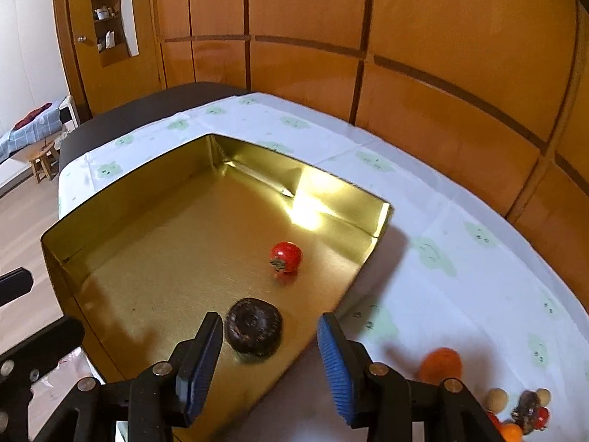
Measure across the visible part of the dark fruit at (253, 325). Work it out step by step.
True size ≈ 4.3 cm
Edge pixels: (247, 355), (259, 299)
Size in pixels = √((259 - 247)² + (355 - 299)²) = 57 px
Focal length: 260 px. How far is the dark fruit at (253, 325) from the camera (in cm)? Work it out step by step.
Distance = focal length × true size / size in pixels = 260 × 4.3 / 57 = 19.6 cm
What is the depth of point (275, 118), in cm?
49.4
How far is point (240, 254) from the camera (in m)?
0.261
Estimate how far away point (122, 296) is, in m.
0.225
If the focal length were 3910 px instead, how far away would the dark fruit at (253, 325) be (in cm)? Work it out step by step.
Distance = focal length × true size / size in pixels = 3910 × 4.3 / 57 = 295.0 cm
